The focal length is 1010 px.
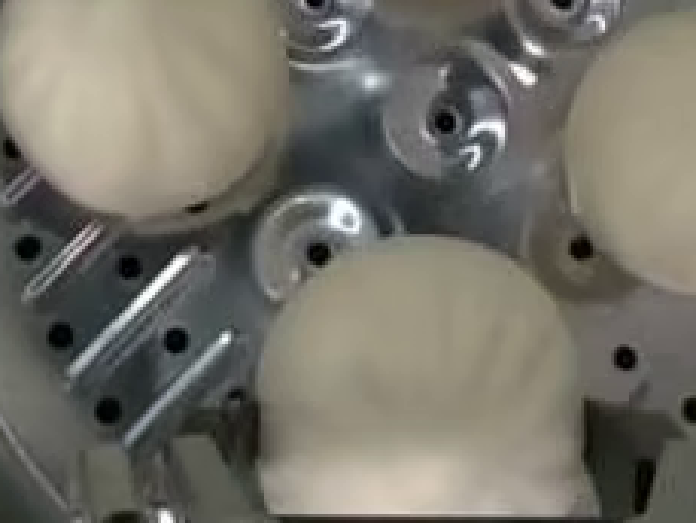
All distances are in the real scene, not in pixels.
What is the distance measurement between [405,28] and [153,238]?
9.1 cm

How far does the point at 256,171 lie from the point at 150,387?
0.209 feet

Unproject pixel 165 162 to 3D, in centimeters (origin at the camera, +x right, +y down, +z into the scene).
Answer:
(-4.4, -2.4, 24.6)

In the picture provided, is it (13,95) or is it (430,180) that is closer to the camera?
(13,95)

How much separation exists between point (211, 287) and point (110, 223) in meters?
0.032

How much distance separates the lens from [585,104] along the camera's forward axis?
26.3cm

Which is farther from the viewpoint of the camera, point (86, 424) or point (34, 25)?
point (86, 424)

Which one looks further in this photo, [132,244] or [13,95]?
[132,244]

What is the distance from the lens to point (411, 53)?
11.09 inches

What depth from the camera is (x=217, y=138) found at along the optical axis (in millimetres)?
248

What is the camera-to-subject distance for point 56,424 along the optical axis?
261mm

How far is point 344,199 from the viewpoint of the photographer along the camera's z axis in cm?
27.6

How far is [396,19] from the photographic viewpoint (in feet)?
0.927

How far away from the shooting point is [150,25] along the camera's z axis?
239 mm

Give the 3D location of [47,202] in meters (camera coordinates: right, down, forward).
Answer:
(-0.081, -0.016, 0.272)

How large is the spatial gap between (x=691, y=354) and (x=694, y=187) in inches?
2.11

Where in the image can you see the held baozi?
(420, 372)

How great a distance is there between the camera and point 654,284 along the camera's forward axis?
0.881 ft
